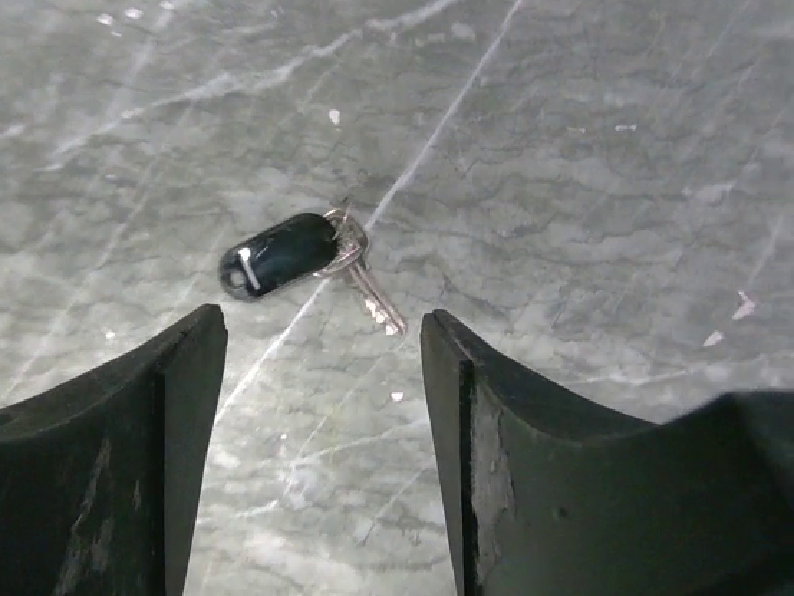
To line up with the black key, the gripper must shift left.
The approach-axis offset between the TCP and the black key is 5 centimetres.
